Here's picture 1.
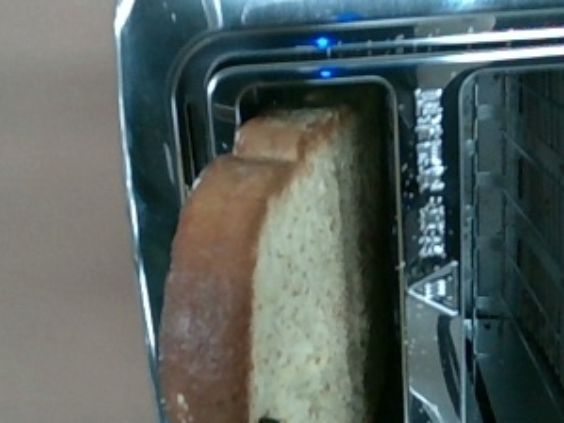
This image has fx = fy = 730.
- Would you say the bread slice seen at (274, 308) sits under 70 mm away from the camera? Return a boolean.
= False
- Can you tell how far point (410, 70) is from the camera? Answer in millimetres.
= 162
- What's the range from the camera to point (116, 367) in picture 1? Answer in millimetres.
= 404
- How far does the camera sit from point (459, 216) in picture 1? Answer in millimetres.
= 174
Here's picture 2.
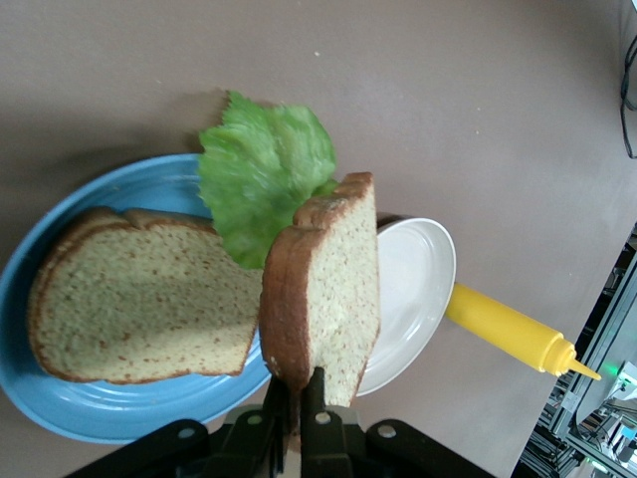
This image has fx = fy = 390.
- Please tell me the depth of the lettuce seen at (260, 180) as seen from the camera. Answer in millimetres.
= 210
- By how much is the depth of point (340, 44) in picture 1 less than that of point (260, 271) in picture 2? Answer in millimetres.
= 74
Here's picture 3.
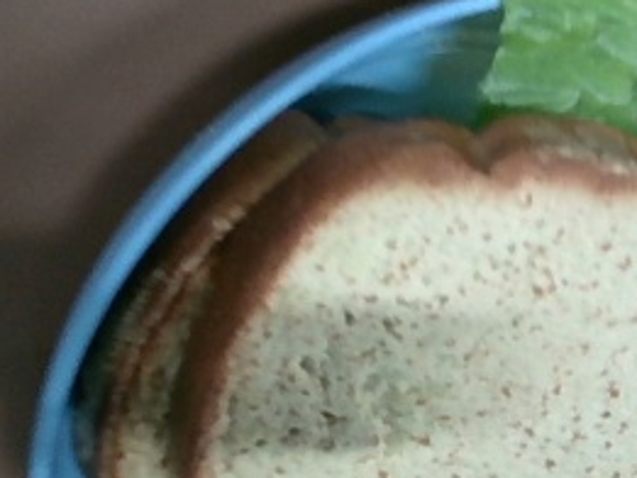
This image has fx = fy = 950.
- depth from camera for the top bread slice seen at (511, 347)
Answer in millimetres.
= 197
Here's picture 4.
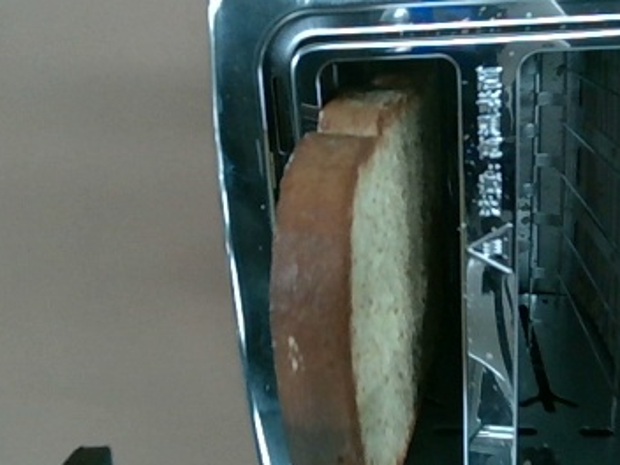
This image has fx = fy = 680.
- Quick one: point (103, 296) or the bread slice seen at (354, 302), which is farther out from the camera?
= point (103, 296)
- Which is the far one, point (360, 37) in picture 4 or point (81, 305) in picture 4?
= point (81, 305) in picture 4
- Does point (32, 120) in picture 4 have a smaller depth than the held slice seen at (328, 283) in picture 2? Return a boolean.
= False
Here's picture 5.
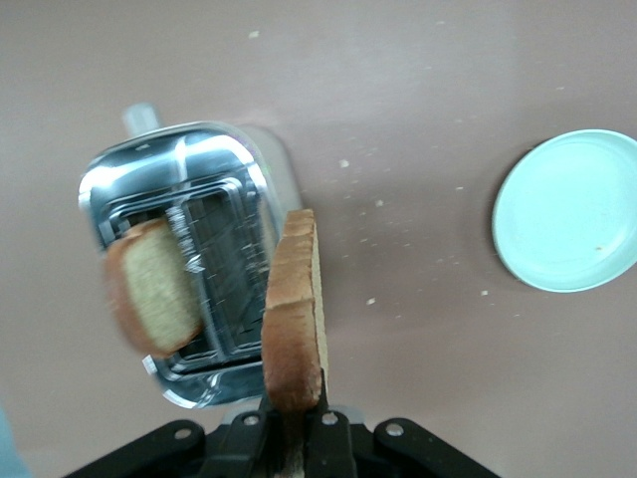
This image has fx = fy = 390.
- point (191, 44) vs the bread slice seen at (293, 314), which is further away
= point (191, 44)
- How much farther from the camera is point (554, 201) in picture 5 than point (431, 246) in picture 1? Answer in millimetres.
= 293
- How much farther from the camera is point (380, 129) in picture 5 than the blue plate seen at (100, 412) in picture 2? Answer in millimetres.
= 210
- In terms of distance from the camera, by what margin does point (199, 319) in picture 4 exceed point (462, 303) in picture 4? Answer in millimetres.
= 224
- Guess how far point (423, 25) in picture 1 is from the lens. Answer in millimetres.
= 157
